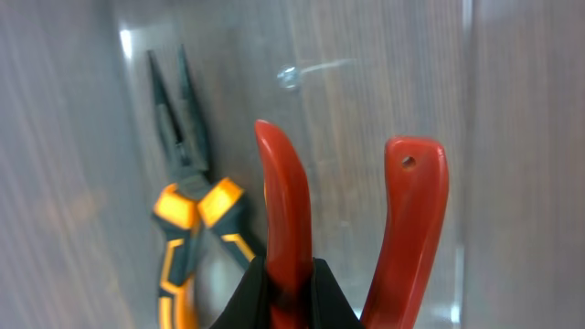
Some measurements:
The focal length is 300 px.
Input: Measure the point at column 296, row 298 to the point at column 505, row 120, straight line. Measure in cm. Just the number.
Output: 13.1
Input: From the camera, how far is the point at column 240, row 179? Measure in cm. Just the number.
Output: 15.4
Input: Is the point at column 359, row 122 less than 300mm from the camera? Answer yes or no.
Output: Yes.
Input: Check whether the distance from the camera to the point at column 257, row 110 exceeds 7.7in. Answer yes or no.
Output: No.
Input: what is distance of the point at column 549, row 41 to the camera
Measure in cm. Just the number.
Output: 13.2
